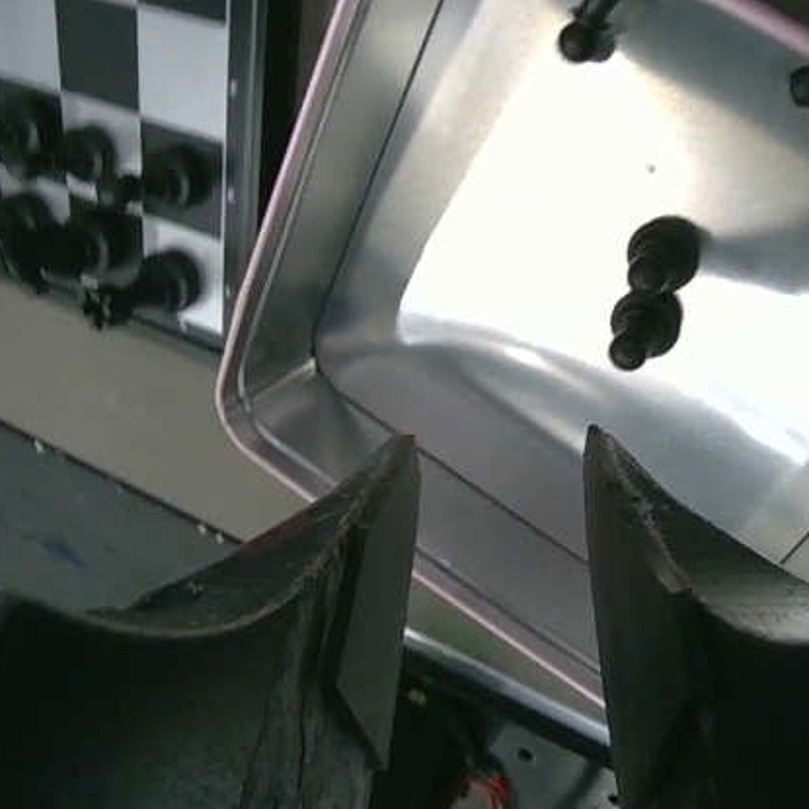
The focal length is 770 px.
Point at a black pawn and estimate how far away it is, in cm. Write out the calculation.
Location: (166, 281)
Edges: (83, 311), (197, 273)
Size in the image = sqrt((197 - 83)**2 + (311 - 273)**2) = 120 px
True size ~ 3.9 cm
Depth = focal length * true size / size in the image = 770 * 3.9 / 120 = 25.0 cm
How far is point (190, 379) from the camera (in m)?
0.324
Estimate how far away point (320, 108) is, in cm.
19.9
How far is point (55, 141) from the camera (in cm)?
27.5
